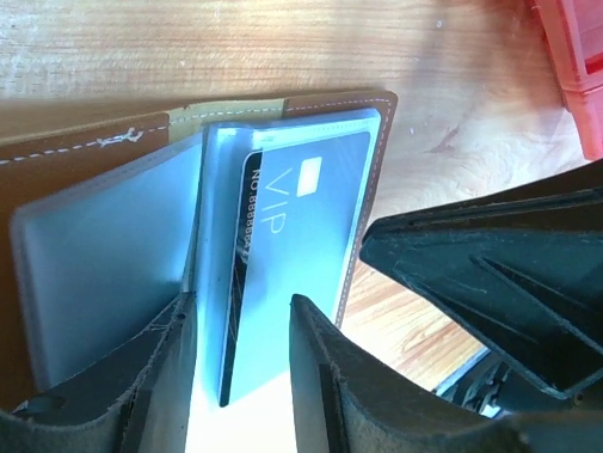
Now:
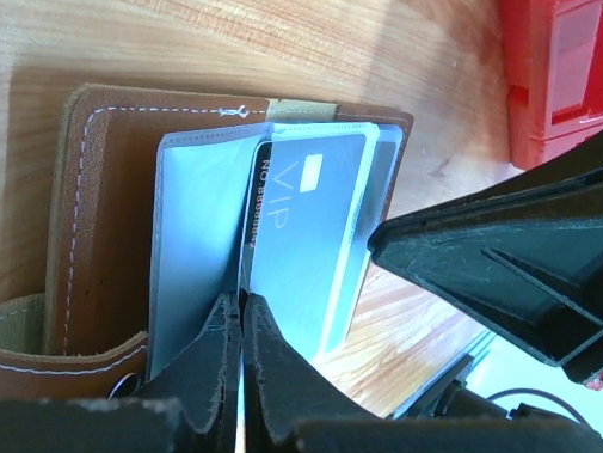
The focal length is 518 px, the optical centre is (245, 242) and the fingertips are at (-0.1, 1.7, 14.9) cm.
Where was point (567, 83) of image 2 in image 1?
[599, 25]
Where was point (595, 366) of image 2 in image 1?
out of view
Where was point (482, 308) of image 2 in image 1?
[478, 321]
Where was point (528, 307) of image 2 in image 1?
[530, 325]
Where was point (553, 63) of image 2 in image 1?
[569, 11]
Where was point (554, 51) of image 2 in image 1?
out of view
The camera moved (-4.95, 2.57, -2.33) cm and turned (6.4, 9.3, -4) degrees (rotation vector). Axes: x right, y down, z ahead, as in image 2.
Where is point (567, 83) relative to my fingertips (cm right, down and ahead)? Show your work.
In image 1: (599, 25)
Lens distortion: small
With the camera's turn undone = (599, 25) rotated by (-6.4, -9.3, 4) degrees = (488, 125)
Parallax in x = 488 − 567 = -79 px
Pixels from centre = 488 − 245 = 243 px
Depth = (focal length × move right − pixels from centre × move ahead) ÷ parallax = (518 × (-4.95) − 243 × (-2.33)) ÷ (-79) = (-2564.1 − (-566.19)) ÷ (-79) = -1997.91 ÷ (-79) = 25.3 cm
Right of the camera ≈ 16.0 cm
Down from the camera ≈ -7.9 cm
From the fingertips = (right, down, depth) − fingertips = (16.0, -7.9, 25.3) − (-0.1, 1.7, 14.9) = (16.1, -9.6, 10.4) cm
Would the fingertips close on that exact spot? no
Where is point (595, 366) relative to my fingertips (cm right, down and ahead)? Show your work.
In image 1: out of view, so can't triangulate
Depth by eye ≈ 17.6 cm
Right of the camera = (x − centre x) × depth ÷ focal length = (595 − 245) × 17.6 ÷ 518 = 11.9 cm
Down from the camera = (y − centre y) × depth ÷ focal length = (366 − 242) × 17.6 ÷ 518 = 4.2 cm
From the fingertips = (right, down, depth) − fingertips = (11.9, 4.2, 17.6) − (-0.1, 1.7, 14.9) = (12.0, 2.5, 2.7) cm
Would the fingertips close on that exact spot? no
